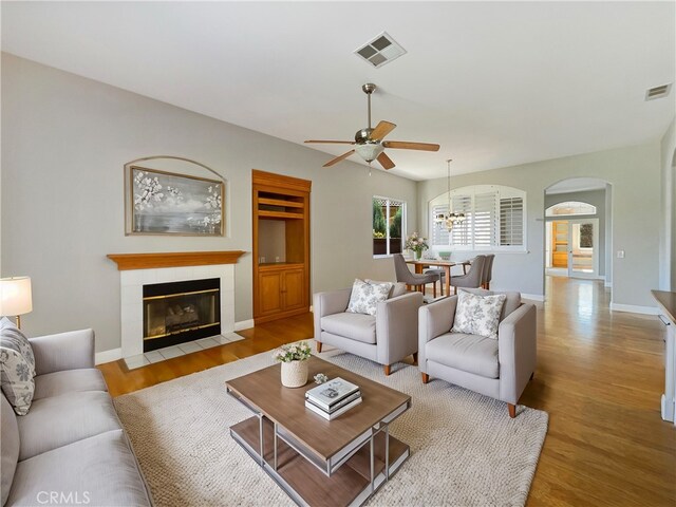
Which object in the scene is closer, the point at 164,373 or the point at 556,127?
the point at 164,373

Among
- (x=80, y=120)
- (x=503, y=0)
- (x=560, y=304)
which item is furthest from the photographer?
(x=560, y=304)

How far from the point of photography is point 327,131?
4609mm

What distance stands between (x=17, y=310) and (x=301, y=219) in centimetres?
380

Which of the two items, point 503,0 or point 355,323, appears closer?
point 503,0

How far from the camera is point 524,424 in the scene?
218 cm

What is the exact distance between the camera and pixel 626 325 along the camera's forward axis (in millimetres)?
4559

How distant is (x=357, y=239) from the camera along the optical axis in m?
6.57

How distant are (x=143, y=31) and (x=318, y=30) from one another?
1.42 metres

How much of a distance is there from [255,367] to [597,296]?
781 cm

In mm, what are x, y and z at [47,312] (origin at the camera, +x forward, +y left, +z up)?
(2988, 2886, -581)

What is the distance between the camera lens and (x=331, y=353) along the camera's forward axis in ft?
11.7

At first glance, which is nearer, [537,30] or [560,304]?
[537,30]

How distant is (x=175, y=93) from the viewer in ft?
11.4

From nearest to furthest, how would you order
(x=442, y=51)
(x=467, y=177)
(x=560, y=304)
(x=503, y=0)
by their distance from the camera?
(x=503, y=0)
(x=442, y=51)
(x=560, y=304)
(x=467, y=177)

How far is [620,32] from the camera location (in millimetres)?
2420

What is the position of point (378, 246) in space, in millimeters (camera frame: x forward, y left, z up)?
(7391, -997, 168)

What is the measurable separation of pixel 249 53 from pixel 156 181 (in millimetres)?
1944

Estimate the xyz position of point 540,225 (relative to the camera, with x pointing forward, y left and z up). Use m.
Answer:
(6.54, -4.39, 0.61)

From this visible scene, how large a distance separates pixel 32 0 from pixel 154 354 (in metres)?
3.31

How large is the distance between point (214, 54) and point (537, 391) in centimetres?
416

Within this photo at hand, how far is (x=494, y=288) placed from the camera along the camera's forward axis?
730 centimetres

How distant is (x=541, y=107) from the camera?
3785mm
